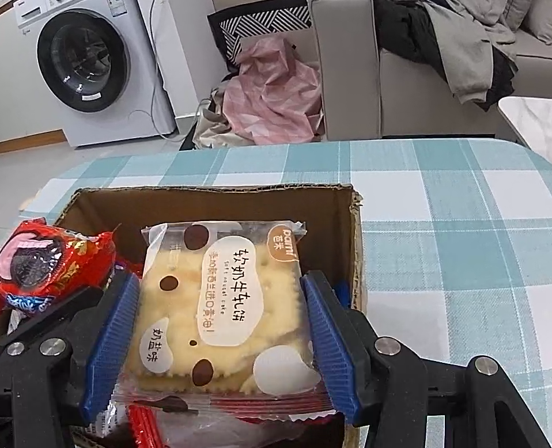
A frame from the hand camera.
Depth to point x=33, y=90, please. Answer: 178.6 centimeters
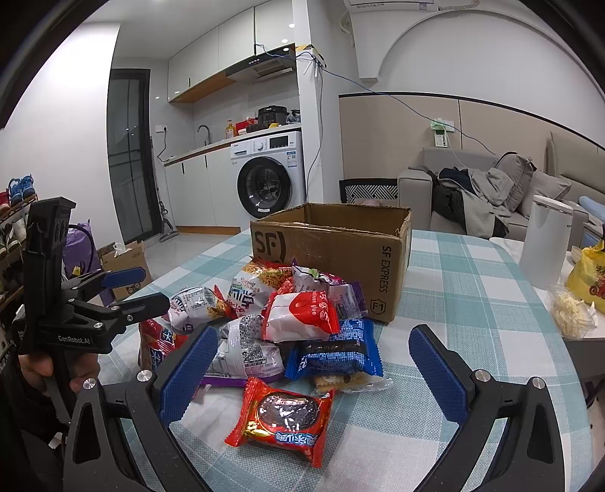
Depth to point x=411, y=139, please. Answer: 230.8 centimeters
